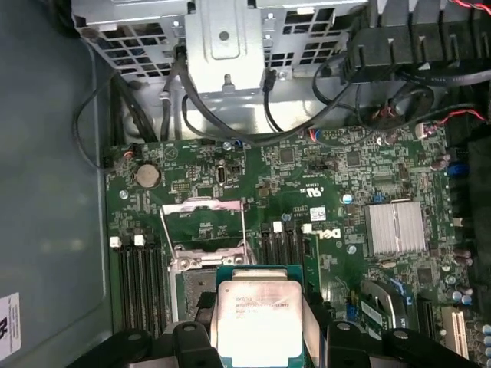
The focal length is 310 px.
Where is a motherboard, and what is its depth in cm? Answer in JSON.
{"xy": [358, 214], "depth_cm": 26.4}
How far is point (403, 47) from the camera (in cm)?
19.7
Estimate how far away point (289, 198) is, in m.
0.266
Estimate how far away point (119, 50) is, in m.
0.230
